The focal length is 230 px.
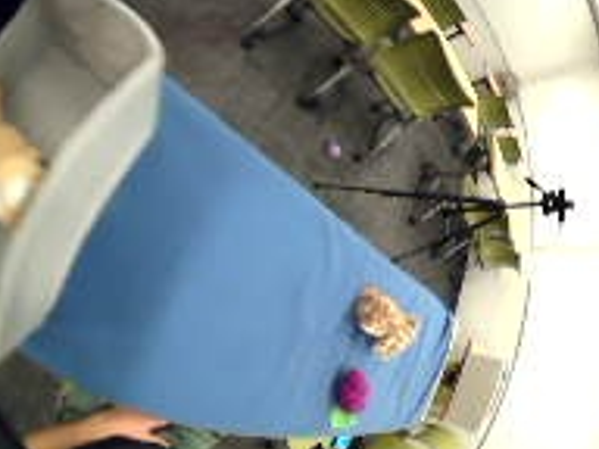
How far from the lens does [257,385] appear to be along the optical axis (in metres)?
0.31

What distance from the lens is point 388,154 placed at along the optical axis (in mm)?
1807

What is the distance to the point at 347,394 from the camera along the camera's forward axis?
38.2cm

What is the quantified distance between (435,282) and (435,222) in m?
0.58

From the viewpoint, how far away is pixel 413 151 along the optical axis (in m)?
2.04

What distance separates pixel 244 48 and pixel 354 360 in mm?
1605

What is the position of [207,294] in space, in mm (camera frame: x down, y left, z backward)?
(89, 117, -280)

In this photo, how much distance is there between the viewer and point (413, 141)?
2066mm

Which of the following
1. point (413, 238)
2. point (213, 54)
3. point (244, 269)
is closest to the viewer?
point (244, 269)

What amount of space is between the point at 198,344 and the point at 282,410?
199 mm

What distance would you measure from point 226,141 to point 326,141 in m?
1.25

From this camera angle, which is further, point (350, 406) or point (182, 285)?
point (350, 406)

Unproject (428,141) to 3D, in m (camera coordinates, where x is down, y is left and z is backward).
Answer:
(-0.889, -1.376, -2.243)

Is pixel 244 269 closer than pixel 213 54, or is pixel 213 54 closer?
pixel 244 269

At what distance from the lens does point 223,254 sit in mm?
298

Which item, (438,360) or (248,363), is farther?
(438,360)

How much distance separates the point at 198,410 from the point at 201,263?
206 millimetres

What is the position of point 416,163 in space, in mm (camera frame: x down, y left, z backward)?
(-575, -1092, -2034)

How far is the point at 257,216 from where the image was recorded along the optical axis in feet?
1.09

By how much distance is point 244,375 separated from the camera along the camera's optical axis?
296 mm

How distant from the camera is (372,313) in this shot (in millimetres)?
435

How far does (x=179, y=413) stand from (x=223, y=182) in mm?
320

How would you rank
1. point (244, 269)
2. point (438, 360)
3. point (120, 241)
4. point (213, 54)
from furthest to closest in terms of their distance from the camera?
point (213, 54)
point (438, 360)
point (244, 269)
point (120, 241)
